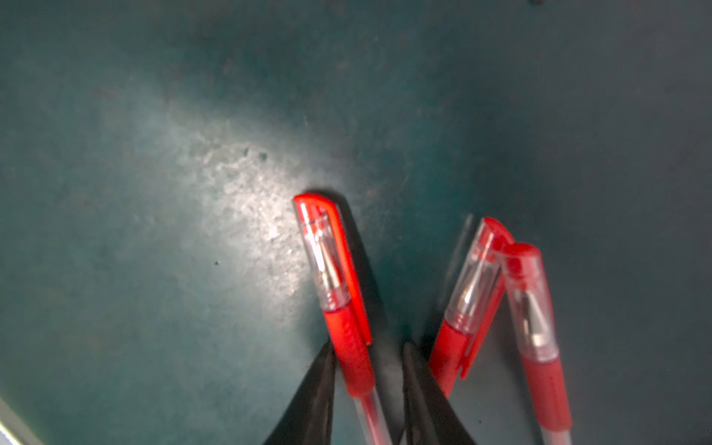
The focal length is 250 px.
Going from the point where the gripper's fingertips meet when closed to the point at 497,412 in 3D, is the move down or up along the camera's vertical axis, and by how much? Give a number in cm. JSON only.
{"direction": "down", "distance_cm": 2.3}

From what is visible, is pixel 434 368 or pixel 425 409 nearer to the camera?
pixel 425 409

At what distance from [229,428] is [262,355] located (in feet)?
0.12

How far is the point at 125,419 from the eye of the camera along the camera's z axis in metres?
0.11

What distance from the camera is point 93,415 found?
10.5 centimetres

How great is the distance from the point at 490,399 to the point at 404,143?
0.10 metres

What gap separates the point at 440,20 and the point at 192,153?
89 millimetres

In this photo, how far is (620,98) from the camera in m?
0.08

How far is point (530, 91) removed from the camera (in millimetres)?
79

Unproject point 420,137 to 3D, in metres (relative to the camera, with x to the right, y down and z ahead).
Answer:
(0.019, -0.024, 0.082)

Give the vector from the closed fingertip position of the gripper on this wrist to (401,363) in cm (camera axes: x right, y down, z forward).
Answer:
(1.4, 0.2, 0.2)

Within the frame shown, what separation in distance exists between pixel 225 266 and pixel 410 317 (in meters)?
0.07

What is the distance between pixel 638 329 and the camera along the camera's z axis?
0.09 metres

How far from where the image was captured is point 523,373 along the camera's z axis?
3.86 inches

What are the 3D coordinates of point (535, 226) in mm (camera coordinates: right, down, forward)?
(60, 3, 87)

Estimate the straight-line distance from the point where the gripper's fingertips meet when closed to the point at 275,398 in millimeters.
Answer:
42

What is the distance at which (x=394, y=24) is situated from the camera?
7.6 cm

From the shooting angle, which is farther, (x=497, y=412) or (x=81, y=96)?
(x=497, y=412)

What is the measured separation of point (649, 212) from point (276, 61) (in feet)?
0.44

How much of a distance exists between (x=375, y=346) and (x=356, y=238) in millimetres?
41

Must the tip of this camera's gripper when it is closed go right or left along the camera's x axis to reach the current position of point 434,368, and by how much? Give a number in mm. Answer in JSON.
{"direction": "right", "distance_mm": 25}

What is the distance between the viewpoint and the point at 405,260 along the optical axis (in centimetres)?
9.0

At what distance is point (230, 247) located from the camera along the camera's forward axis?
3.56 inches

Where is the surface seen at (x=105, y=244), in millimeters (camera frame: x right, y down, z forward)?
(-94, 9, 91)
